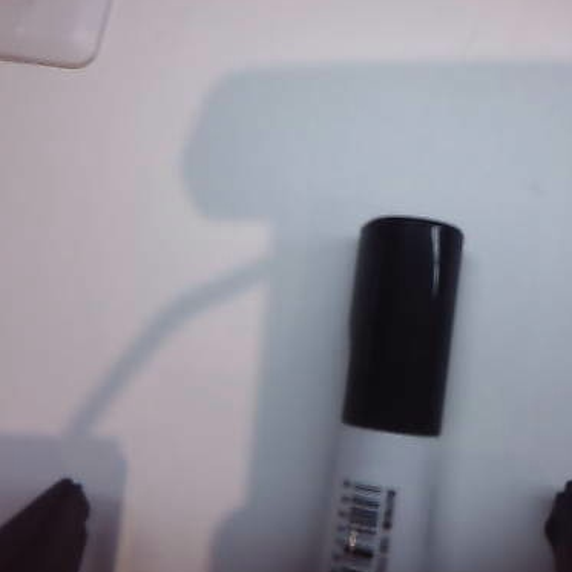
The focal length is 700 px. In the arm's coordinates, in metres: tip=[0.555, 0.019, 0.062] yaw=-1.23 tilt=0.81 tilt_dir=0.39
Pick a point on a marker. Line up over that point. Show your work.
Marker: at (408, 258)
Where the gripper would land: (325, 506)
Offset right in the image ≈ 0.011 m
Offset up in the image ≈ 0.035 m
Image right, in the arm's axes = (cos(yaw), sin(yaw)) = (cos(-1.23), sin(-1.23)) = (0.334, -0.942)
Image up, in the arm's axes = (-sin(yaw), cos(yaw)) = (0.942, 0.334)
Move = offset right × image right + offset up × image up = 0.011 × (0.334, -0.942) + 0.035 × (0.942, 0.334) = (0.037, 0.001) m
New position = tip + move = (0.555, 0.019) + (0.037, 0.001) = (0.592, 0.020) m
Length of the move = √(0.037² + 0.001²) = 0.037 m
Lined up already (within 0.02 m)? 0.037 ≥ 0.02, so no
